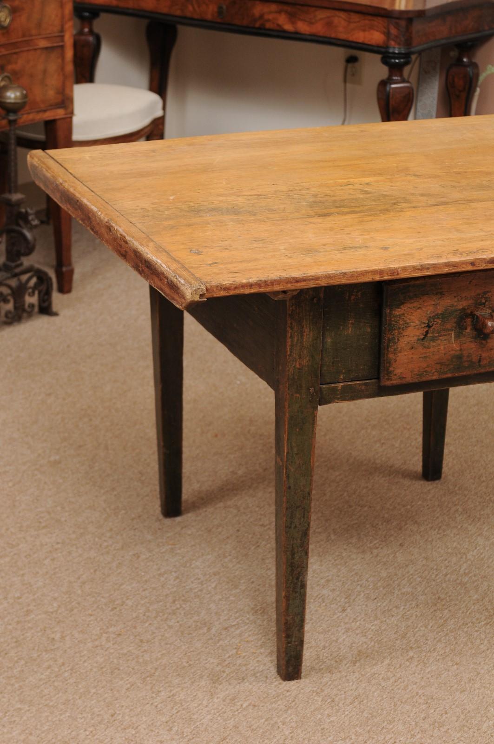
the white chair seat cushion at column 105, row 112 z-depth (m) = 4.46
width across the chipped wood edge at column 117, row 232 (m) = 0.06
the chipped wood edge at column 117, row 232 depth value (m) = 2.76
the white chair seat cushion at column 105, row 112 length (m) = 0.46
